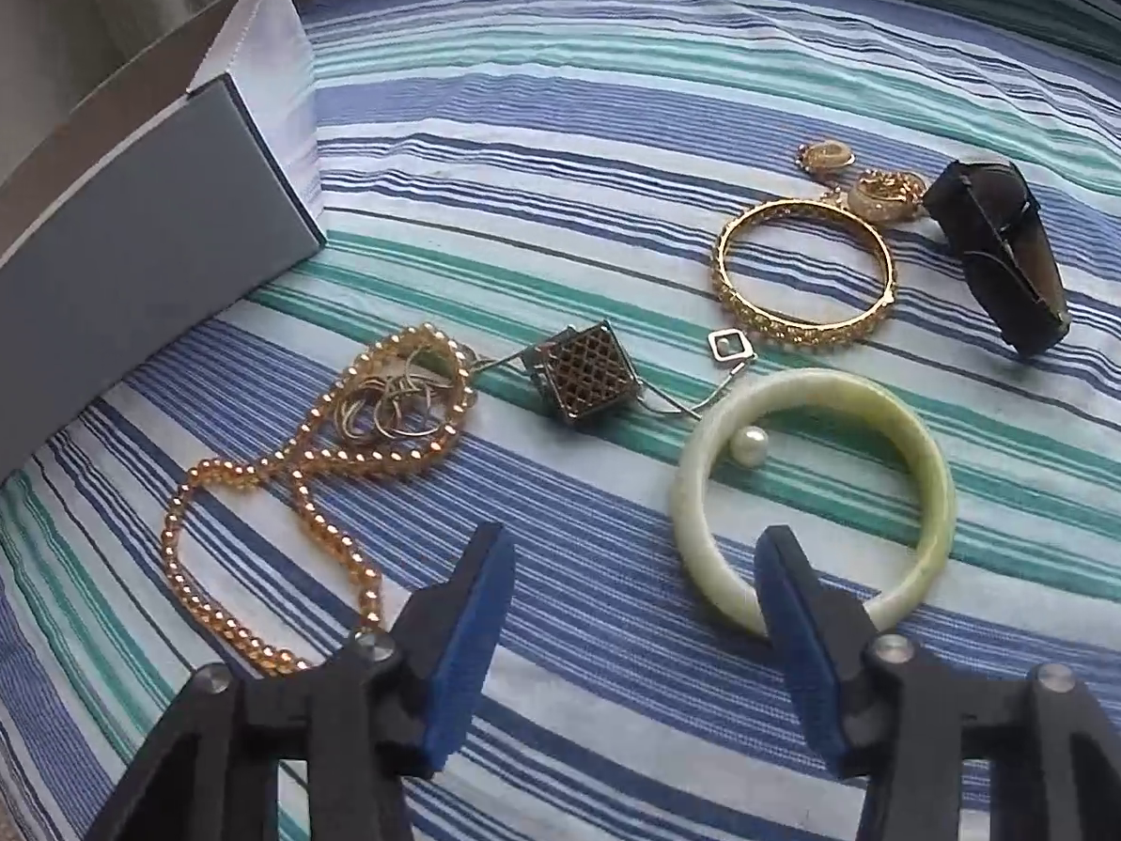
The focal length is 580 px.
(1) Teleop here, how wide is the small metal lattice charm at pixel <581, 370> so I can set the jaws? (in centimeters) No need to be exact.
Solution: Just about 3 centimeters.
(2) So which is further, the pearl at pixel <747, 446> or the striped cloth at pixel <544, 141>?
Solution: The farther one is the striped cloth.
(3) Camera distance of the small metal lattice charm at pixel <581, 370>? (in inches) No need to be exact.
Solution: About 7 inches from the camera.
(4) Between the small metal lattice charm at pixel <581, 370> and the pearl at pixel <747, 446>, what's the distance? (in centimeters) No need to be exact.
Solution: Close to 5 centimeters.
